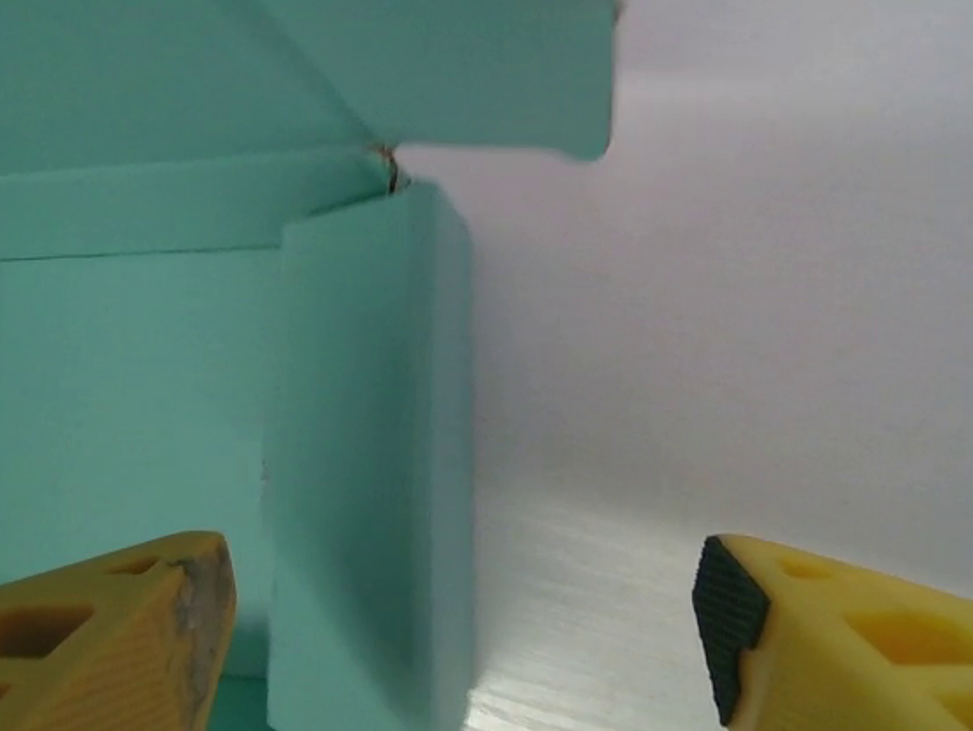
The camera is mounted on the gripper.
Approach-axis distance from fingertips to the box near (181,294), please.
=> approx. 8.5 centimetres
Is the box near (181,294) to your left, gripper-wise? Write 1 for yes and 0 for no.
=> 1
